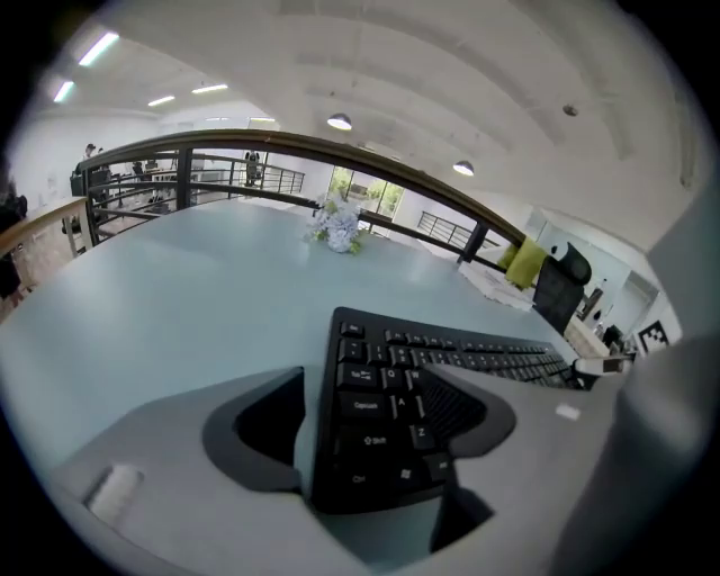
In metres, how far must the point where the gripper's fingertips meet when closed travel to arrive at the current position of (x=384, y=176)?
0.634

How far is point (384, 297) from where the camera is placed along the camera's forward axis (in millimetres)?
235

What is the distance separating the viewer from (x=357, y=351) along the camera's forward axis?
0.114 m

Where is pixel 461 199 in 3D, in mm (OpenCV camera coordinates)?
(409, -346, 588)

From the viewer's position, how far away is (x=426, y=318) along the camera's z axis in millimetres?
221

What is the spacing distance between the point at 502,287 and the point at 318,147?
73.0 centimetres

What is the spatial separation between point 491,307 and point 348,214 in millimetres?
382

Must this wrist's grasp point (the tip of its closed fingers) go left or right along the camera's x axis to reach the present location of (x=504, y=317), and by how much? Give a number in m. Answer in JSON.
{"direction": "right", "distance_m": 0.320}

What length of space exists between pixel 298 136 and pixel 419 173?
450mm

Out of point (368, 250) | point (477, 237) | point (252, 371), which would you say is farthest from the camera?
point (477, 237)

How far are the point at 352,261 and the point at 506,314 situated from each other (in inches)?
15.41

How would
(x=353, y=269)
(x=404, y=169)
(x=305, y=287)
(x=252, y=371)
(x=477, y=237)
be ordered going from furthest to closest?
(x=477, y=237) > (x=404, y=169) > (x=353, y=269) > (x=305, y=287) > (x=252, y=371)

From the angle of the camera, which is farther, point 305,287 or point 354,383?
point 305,287

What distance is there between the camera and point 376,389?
0.100 meters

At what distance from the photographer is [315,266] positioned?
0.251 metres

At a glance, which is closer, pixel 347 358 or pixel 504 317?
pixel 347 358

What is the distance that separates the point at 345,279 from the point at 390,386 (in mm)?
168

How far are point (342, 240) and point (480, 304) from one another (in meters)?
0.330

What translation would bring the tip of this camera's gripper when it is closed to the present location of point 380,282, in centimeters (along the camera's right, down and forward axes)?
(2.3, -5.6, 16.0)

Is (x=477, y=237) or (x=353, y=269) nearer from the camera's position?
(x=353, y=269)

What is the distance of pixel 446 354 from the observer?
124 mm

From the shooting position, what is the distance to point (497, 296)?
0.385 m

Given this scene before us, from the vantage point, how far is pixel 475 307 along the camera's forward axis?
306mm

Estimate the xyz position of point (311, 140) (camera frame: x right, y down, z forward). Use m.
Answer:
(-0.172, -0.496, 0.463)

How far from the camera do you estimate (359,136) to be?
4275 mm

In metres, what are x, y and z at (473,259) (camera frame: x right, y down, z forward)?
(0.568, -0.129, 0.766)
